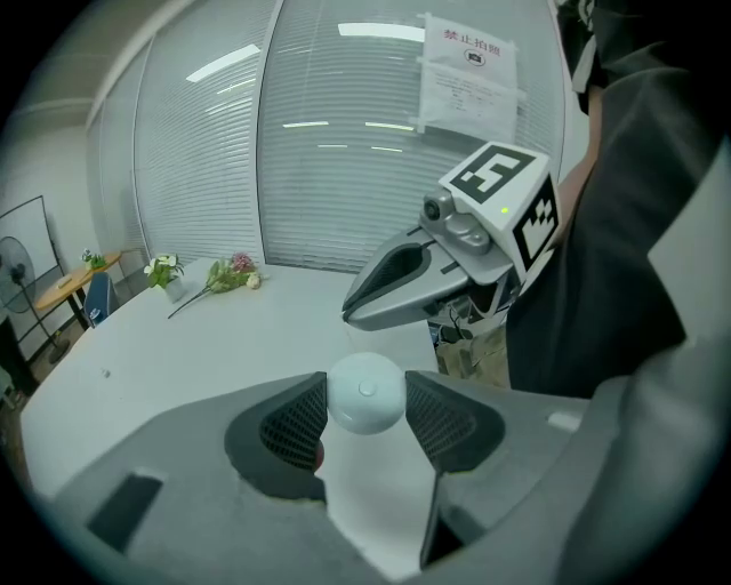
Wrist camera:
**Question:** Is the spot at (371, 127) or the spot at (446, 337) the nearer one?
**Answer:** The spot at (446, 337)

**Question:** Relative to the camera, is the spot at (402, 389) farther off than the spot at (238, 231)? Yes or no?
**Answer:** No

**Question:** Depth reading at the case at (366, 395)? No need to be exact. Say it as you would aloud.
**Answer:** Ninety millimetres

